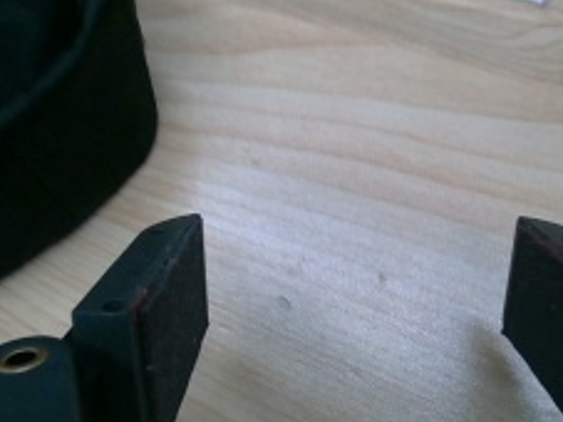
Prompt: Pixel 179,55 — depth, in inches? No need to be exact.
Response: 7in

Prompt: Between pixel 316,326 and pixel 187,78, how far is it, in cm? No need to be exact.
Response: 9cm

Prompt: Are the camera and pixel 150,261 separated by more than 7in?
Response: no

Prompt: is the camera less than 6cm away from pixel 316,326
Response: no

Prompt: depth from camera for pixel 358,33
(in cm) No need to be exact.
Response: 17cm

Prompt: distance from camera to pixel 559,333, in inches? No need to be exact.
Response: 3in

